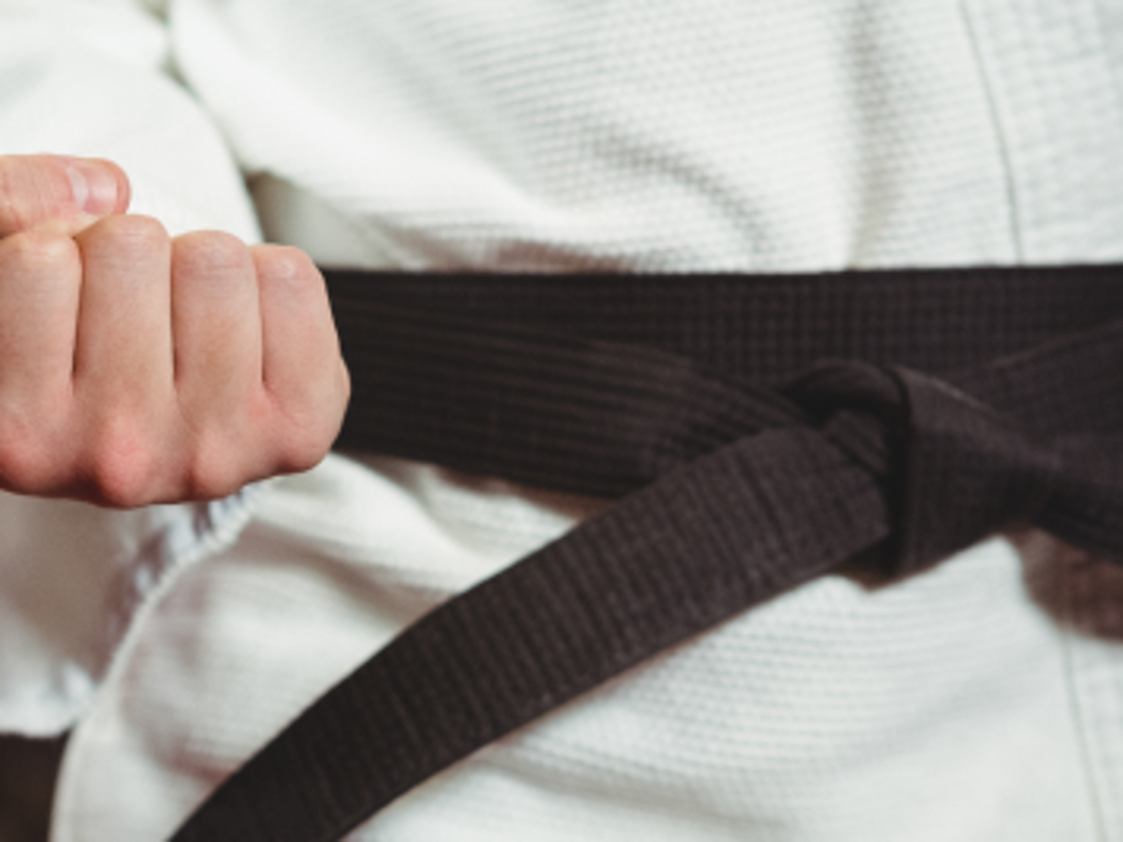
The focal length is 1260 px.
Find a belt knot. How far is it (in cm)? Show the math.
Pixel: (932, 458)
Opposite edges: (802, 376), (1026, 521)
Apparent span = sqrt((1026 - 802)^2 + (521 - 376)^2) = 267 px
Actual span: about 6.5 cm
Depth = focal length * actual span / apparent span = 1260 * 6.5 / 267 = 30.7 cm
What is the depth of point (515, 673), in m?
0.31
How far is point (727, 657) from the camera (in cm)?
31.5
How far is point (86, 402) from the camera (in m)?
0.21
